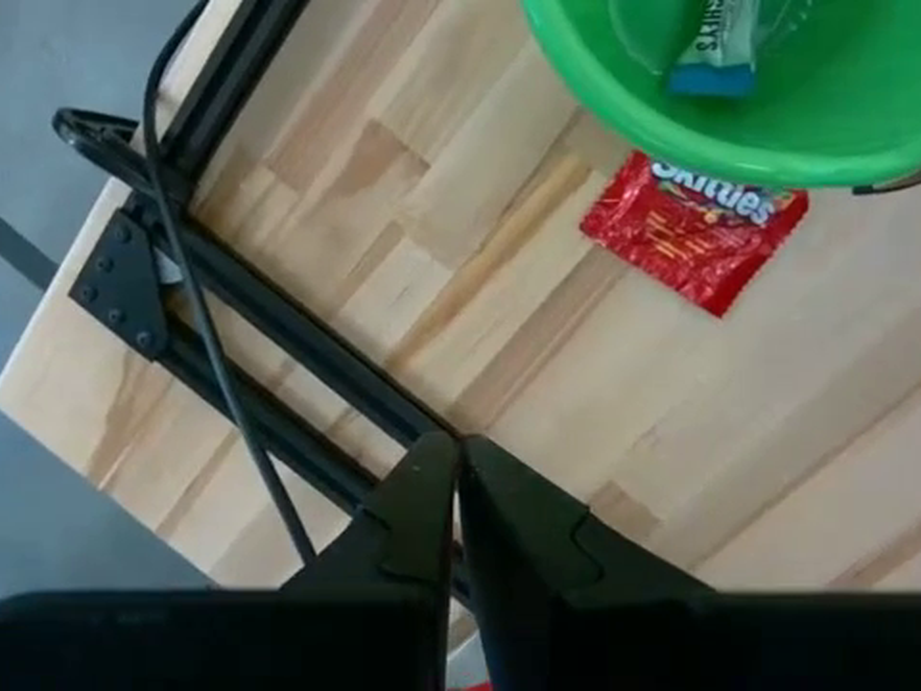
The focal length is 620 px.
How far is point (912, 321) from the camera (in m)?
0.29
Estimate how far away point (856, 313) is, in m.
0.30
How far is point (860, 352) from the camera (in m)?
0.30
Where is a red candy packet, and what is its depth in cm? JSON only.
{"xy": [693, 227], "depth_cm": 29.2}
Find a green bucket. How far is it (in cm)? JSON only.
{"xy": [877, 98], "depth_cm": 19.8}
